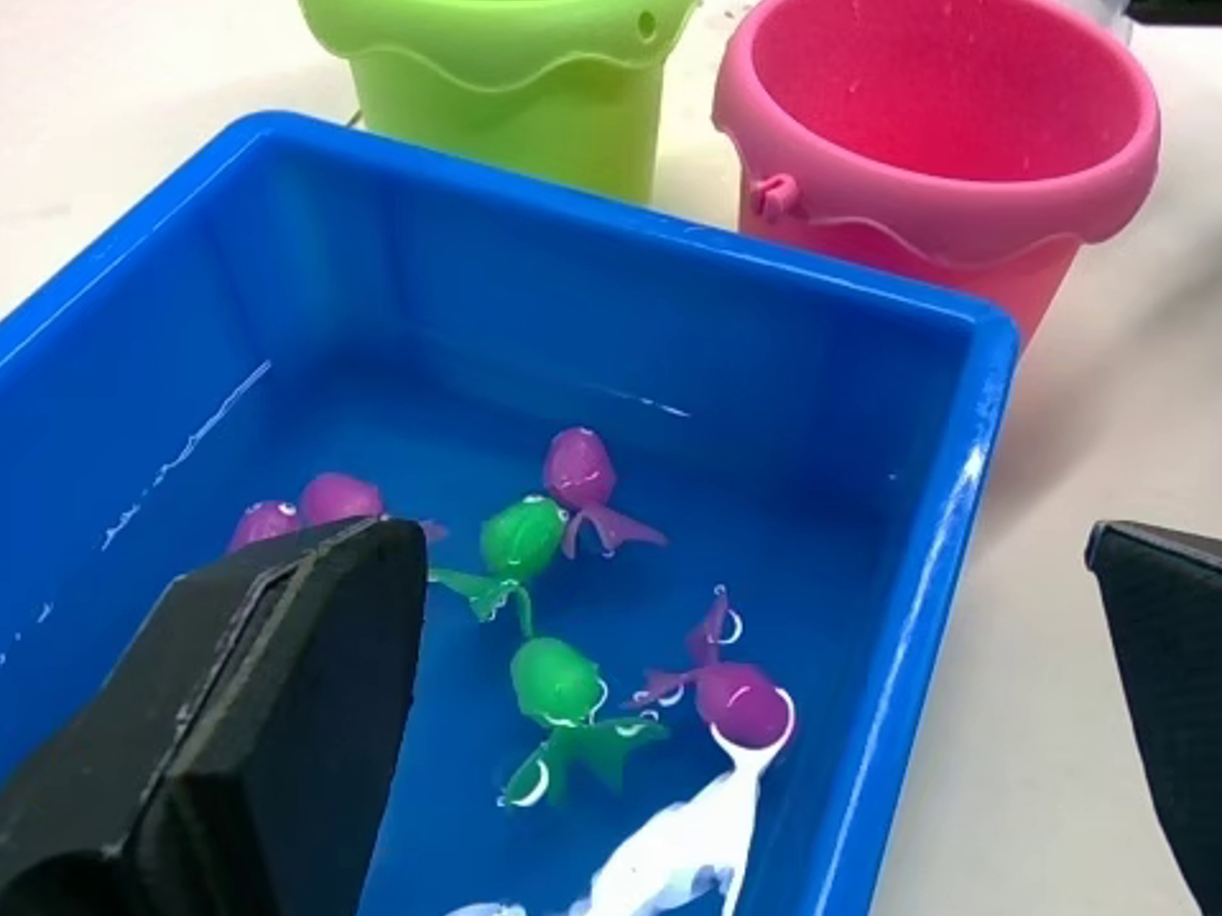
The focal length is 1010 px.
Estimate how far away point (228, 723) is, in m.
0.060
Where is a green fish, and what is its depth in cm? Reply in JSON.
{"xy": [559, 690], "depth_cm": 21.5}
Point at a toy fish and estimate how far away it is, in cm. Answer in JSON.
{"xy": [582, 475], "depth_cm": 24.9}
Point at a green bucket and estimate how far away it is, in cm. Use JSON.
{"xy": [531, 80], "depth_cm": 26.4}
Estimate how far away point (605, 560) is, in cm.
25.3
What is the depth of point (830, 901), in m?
0.146
